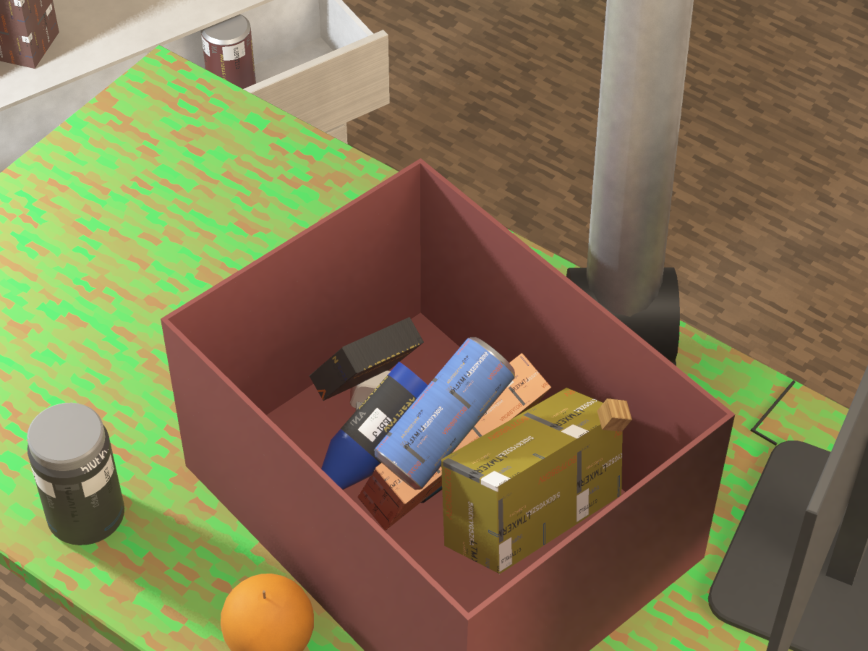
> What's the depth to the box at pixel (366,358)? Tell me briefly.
Maybe 1.68 m.
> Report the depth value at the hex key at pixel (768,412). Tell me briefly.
Roughly 1.80 m from the viewpoint.
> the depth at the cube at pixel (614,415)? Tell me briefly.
1.58 m.
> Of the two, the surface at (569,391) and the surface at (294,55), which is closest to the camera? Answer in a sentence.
It's the surface at (569,391).
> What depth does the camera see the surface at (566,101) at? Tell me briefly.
About 3.29 m from the camera.
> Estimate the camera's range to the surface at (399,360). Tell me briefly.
Close to 1.74 m.
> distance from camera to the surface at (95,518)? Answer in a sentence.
Its depth is about 1.67 m.
